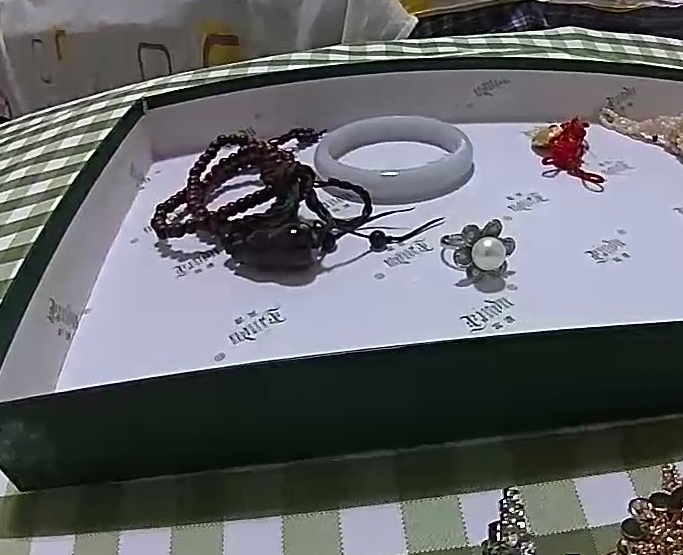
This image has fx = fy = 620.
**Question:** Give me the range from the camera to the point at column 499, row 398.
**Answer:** around 13.9 centimetres

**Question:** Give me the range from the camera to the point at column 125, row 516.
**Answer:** around 14.3 centimetres

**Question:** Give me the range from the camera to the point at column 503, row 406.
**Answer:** around 14.1 centimetres

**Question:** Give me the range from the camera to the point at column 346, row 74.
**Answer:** around 29.9 centimetres

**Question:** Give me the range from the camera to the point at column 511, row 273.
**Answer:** around 20.2 centimetres

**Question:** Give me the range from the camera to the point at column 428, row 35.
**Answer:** around 60.7 centimetres

